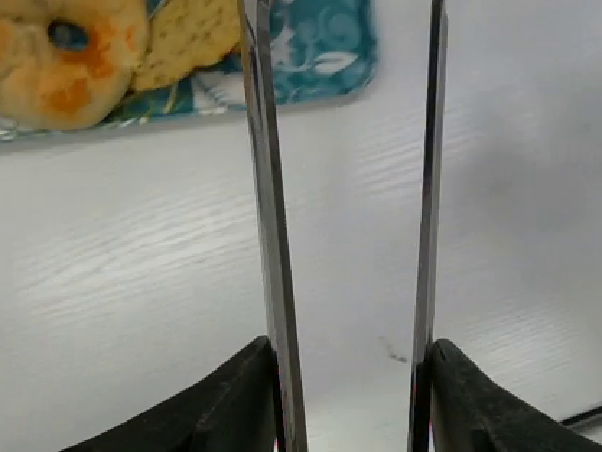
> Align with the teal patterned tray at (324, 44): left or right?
left
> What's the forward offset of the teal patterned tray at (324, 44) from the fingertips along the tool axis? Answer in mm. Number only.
236
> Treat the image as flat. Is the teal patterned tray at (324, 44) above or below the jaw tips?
above
